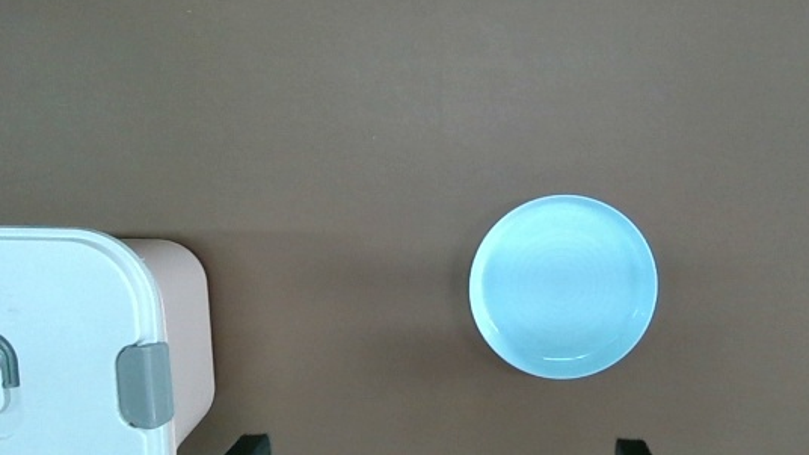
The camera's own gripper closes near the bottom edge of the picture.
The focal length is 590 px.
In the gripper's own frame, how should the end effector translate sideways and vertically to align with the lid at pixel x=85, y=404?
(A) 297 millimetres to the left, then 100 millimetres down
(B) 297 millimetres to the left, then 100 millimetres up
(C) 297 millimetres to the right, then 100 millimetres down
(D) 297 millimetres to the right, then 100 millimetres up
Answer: A
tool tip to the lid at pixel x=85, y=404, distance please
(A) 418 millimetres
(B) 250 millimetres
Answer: A
